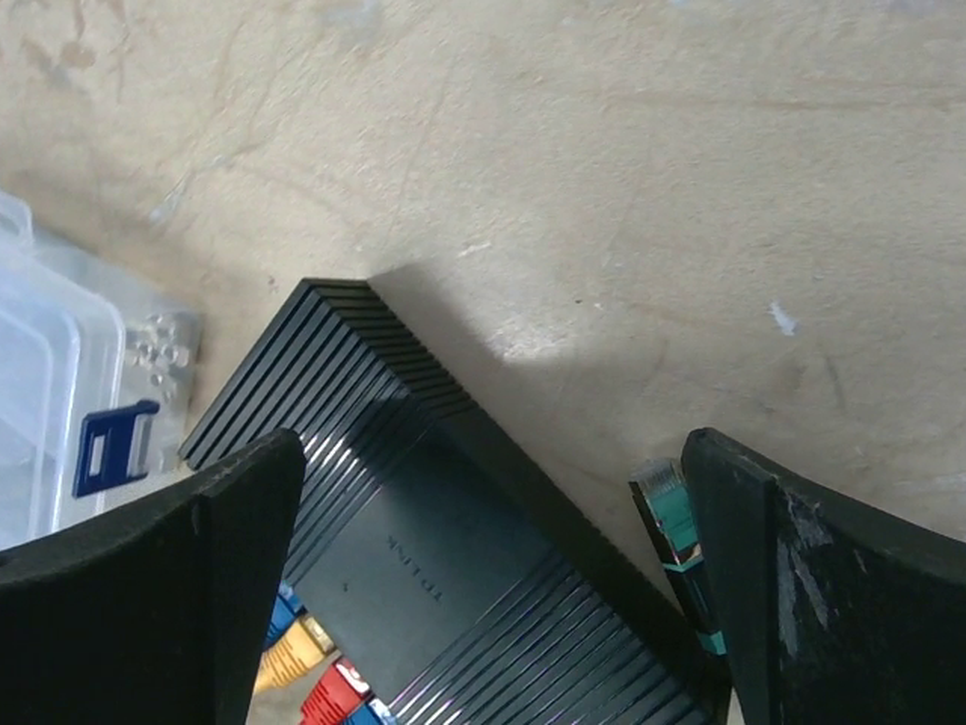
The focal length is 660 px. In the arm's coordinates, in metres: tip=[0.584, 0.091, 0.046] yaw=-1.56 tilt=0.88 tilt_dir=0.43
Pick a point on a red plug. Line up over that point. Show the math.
Red plug: pixel (338, 695)
Going straight down, the gripper lands at: (491, 487)
Error right in the picture ~ -0.052 m
Error up in the picture ~ -0.064 m
Picture right, in the arm's axes = (cos(yaw), sin(yaw)) = (cos(-1.56), sin(-1.56)) = (0.011, -1.000)
Picture up, in the arm's axes = (-sin(yaw), cos(yaw)) = (1.000, 0.011)
Move = error right * picture right + error up * picture up = -0.052 * (0.011, -1.000) + (-0.064) * (1.000, 0.011) = (-0.065, 0.051) m
New position = tip + move = (0.584, 0.091) + (-0.065, 0.051) = (0.519, 0.142) m
Length of the move = sqrt((-0.065)**2 + 0.051**2) = 0.083 m
Lined up before moving (within 0.02 m)? 0.083 >= 0.02, so no
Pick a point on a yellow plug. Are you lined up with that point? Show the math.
Yellow plug: pixel (302, 648)
Going straight down, the gripper lands at: (491, 487)
Error right in the picture ~ -0.063 m
Error up in the picture ~ -0.052 m
Picture right, in the arm's axes = (cos(yaw), sin(yaw)) = (cos(-1.56), sin(-1.56)) = (0.011, -1.000)
Picture up, in the arm's axes = (-sin(yaw), cos(yaw)) = (1.000, 0.011)
Move = error right * picture right + error up * picture up = -0.063 * (0.011, -1.000) + (-0.052) * (1.000, 0.011) = (-0.053, 0.062) m
New position = tip + move = (0.584, 0.091) + (-0.053, 0.062) = (0.531, 0.153) m
Length of the move = sqrt((-0.053)**2 + 0.062**2) = 0.082 m
Lined up (within 0.02 m)? 0.082 >= 0.02, so no
